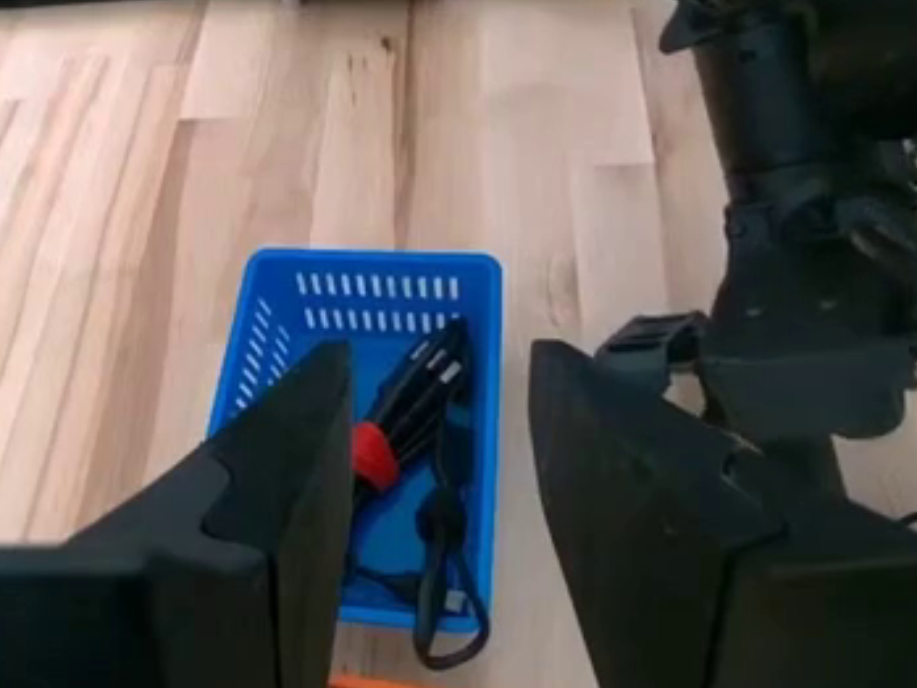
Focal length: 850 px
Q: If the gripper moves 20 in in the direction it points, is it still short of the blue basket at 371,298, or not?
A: Nope
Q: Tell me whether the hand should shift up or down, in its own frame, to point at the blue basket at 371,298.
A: Down
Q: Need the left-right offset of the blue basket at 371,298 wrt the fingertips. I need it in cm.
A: Left by 1.0 cm
